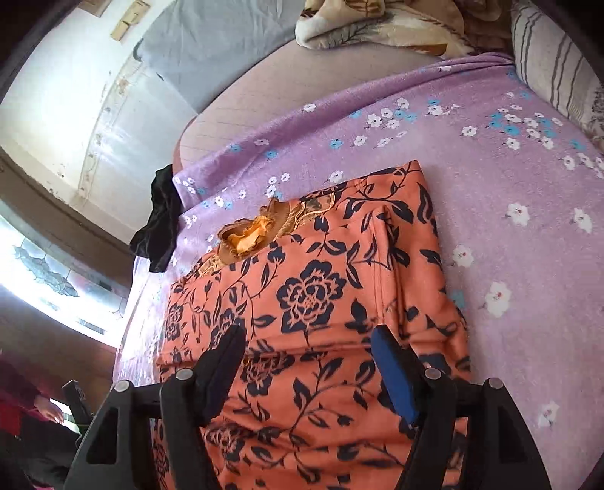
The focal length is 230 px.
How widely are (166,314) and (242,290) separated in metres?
0.231

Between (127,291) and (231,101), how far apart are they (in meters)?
1.173

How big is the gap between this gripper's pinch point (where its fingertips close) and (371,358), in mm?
77

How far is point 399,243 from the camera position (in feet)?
0.623

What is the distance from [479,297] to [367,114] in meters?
0.326

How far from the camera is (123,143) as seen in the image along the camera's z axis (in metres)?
0.997

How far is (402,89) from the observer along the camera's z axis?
10.79 inches

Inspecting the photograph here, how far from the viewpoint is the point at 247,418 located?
193 mm

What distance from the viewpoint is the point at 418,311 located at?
15.9cm

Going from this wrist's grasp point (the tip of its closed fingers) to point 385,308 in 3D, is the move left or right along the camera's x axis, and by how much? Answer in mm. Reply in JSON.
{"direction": "right", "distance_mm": 61}

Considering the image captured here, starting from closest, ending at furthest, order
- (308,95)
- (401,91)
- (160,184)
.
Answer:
(401,91)
(308,95)
(160,184)

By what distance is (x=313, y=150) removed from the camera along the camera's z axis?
0.366 metres

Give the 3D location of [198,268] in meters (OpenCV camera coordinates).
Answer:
(-0.207, 0.005, 0.416)

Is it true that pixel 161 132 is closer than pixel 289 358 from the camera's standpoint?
No

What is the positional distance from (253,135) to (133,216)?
1.177 m

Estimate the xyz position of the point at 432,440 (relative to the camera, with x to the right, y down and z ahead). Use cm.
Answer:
(3.6, 4.9, 4.4)

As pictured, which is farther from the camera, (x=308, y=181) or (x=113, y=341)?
(x=113, y=341)

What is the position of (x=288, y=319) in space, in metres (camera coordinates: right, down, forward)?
(-0.017, 0.053, 0.222)

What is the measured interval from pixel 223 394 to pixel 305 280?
16.5 centimetres

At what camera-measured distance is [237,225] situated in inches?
15.21

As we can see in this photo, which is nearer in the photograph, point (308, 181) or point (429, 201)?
point (429, 201)

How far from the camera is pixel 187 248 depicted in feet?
1.710

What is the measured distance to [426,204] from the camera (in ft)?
0.618

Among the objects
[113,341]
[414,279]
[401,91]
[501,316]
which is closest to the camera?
[501,316]

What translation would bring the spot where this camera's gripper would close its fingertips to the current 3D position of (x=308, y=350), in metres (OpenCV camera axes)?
(0.001, 0.040, 0.072)

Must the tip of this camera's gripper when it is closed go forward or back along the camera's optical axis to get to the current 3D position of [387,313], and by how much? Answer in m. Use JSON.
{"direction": "forward", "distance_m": 0.040}

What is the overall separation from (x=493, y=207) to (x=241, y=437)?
323mm
